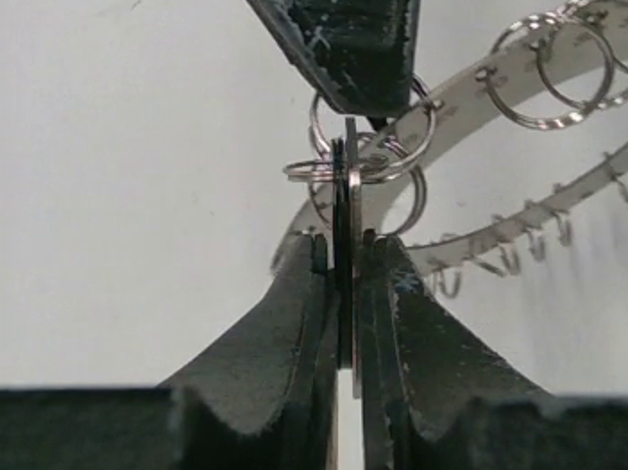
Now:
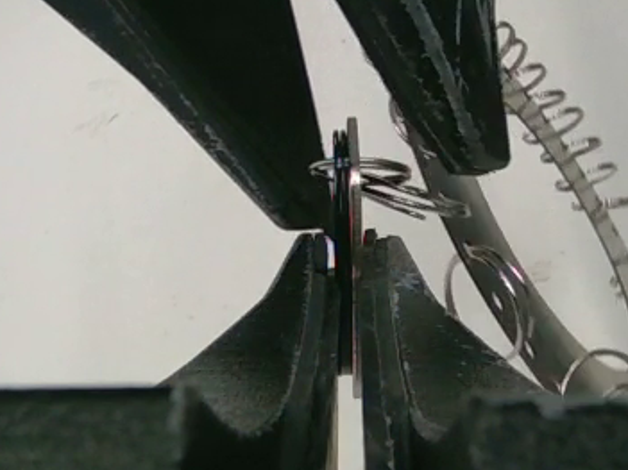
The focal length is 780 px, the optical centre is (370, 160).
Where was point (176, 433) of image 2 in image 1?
on the gripper
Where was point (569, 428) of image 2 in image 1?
on the gripper
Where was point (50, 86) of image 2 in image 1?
out of view
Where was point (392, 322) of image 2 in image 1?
on the gripper
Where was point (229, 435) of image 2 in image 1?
on the gripper
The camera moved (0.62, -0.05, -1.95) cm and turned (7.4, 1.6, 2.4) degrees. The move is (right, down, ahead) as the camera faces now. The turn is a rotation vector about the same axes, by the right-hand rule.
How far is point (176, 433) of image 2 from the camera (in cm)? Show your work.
Match in image 1: it moves with the camera, so can't triangulate
Estimated depth: about 3.3 cm
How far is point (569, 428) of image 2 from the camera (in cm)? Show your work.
Match in image 1: it moves with the camera, so can't triangulate
Estimated depth: about 3.3 cm
